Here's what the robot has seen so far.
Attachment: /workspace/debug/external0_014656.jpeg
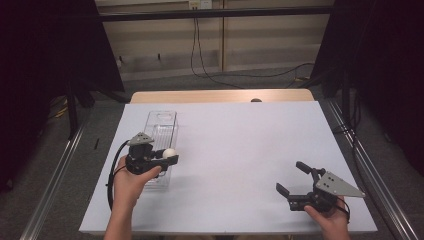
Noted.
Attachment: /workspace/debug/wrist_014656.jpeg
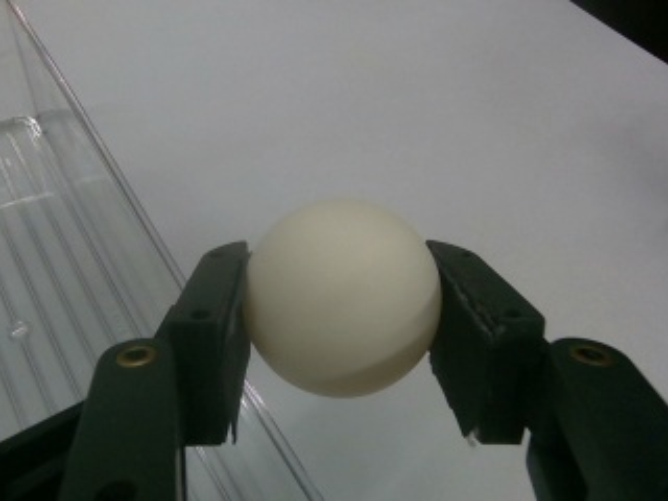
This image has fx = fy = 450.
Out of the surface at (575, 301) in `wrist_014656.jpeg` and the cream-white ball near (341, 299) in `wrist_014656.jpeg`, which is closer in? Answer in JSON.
{"value": "cream-white ball near (341, 299) in `wrist_014656.jpeg`"}
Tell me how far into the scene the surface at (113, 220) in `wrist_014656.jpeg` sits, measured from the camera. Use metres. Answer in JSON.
{"value_m": 0.217}
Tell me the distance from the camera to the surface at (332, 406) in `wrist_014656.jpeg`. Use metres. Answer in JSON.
{"value_m": 0.199}
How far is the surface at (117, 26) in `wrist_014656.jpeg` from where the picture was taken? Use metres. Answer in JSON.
{"value_m": 0.300}
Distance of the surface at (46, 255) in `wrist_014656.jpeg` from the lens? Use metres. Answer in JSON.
{"value_m": 0.196}
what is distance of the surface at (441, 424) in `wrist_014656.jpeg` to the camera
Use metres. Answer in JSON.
{"value_m": 0.210}
